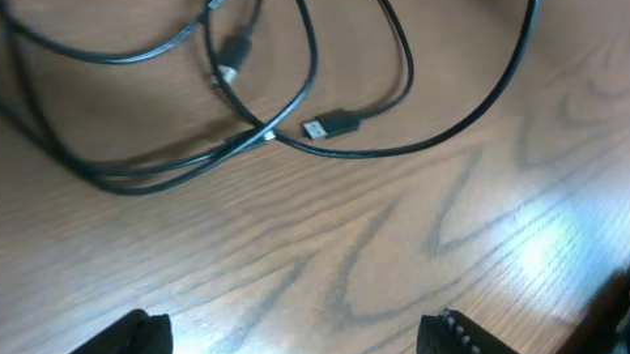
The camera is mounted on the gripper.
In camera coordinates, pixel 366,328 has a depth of 27.9 centimetres.
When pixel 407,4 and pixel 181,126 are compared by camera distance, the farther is pixel 407,4.
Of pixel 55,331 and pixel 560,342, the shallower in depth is pixel 55,331.
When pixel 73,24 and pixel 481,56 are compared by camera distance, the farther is pixel 481,56.
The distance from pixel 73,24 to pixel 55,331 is 15.5 centimetres.
